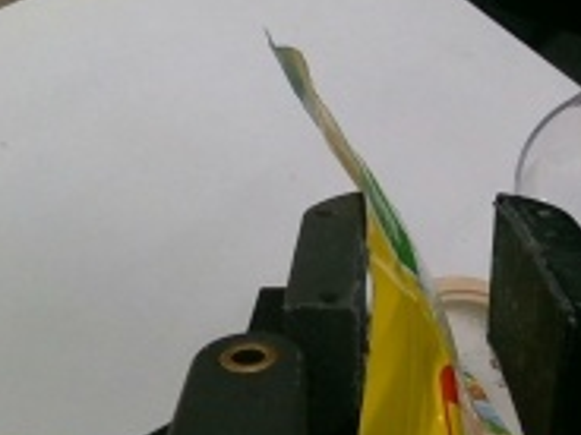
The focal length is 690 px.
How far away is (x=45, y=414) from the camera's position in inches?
11.12

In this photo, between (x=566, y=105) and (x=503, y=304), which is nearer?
(x=503, y=304)

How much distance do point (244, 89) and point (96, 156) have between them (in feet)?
0.30

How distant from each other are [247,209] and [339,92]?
0.10 m

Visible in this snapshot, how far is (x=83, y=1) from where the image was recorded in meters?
0.41

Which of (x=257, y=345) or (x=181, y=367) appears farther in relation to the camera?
(x=181, y=367)

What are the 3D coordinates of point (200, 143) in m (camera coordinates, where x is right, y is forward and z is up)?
(-0.046, 0.367, 0.039)

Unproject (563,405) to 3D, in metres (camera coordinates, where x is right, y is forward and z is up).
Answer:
(0.032, 0.076, -0.022)

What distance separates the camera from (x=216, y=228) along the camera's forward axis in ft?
1.12

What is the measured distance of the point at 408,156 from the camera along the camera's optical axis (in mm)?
387

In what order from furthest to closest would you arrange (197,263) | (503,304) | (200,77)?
(200,77) → (197,263) → (503,304)

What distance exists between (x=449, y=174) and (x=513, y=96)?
86 millimetres

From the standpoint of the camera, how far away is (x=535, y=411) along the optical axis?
3.27 inches

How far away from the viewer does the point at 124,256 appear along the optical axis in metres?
0.33

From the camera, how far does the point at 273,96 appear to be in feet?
1.29

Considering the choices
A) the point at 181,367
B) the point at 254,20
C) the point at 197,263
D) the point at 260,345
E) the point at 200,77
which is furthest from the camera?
the point at 254,20

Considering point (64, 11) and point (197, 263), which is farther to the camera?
point (64, 11)

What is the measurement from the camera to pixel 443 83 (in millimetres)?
422

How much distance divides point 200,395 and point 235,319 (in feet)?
0.82

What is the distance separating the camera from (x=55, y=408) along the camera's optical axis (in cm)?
28.4

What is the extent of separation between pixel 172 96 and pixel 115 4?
7.3cm

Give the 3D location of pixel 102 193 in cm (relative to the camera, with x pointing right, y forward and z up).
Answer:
(-8.9, 34.1, 1.1)

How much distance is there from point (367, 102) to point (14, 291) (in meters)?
0.21
